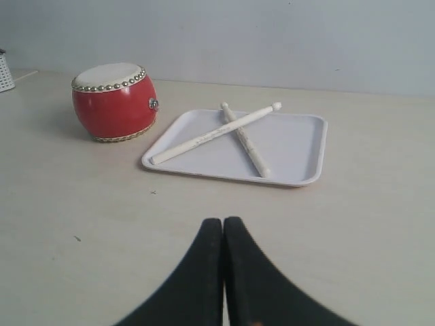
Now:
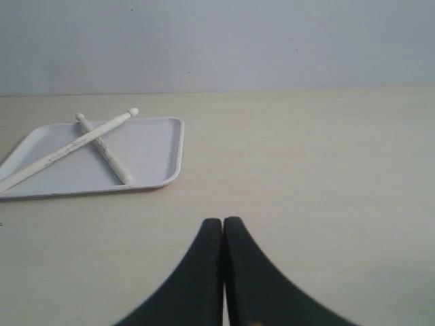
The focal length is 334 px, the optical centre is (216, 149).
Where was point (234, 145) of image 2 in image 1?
[385, 155]
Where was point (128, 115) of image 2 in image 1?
[271, 108]
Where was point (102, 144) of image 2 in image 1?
[243, 134]
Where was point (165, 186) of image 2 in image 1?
[304, 186]
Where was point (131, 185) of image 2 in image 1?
[269, 179]
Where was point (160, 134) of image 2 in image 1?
[301, 132]
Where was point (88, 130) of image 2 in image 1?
[231, 119]
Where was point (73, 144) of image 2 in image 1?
[218, 130]
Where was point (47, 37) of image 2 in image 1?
[207, 29]
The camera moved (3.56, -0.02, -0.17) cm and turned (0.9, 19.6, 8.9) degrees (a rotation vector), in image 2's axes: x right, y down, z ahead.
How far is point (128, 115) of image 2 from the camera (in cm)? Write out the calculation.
Same point in image 1: (271, 108)
Lens distortion: small
With the camera's turn undone = (271, 108) rotated by (-0.9, -19.6, -8.9) degrees = (149, 114)
Disparity in x = 149 - 128 = 21 px
Pixels from centre = 149 - 216 = -67 px
Depth = (focal length * move right - pixels from centre * move ahead) / disparity = (334 * 3.56 - (-67) * (-0.17)) / 21 = (1189.04 - 11.39) / 21 = 1177.65 / 21 = 56.1 cm
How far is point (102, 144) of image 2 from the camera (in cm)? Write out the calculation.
Same point in image 1: (243, 134)
Lens distortion: small
With the camera's turn undone = (243, 134) rotated by (-0.9, -19.6, -8.9) degrees = (125, 144)
Disparity in x = 125 - 102 = 23 px
Pixels from centre = 125 - 216 = -91 px
Depth = (focal length * move right - pixels from centre * move ahead) / disparity = (334 * 3.56 - (-91) * (-0.17)) / 23 = (1189.04 - 15.47) / 23 = 1173.57 / 23 = 51.0 cm
